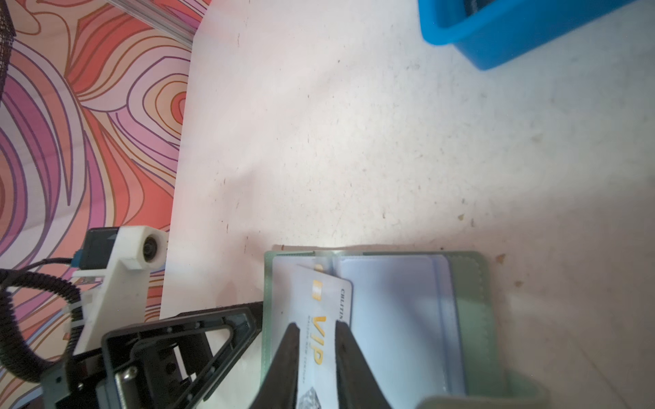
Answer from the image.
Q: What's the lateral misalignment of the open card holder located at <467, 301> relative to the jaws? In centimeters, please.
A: For the open card holder located at <467, 301>: 6.1 centimeters right.
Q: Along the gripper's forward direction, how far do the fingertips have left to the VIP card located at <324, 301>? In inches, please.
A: About 1.5 inches, forward only.
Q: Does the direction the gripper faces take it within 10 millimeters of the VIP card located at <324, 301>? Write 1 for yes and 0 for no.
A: 0
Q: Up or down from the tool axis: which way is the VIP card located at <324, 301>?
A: In the gripper's frame, pointing straight at the VIP card located at <324, 301> requires the gripper to move down.
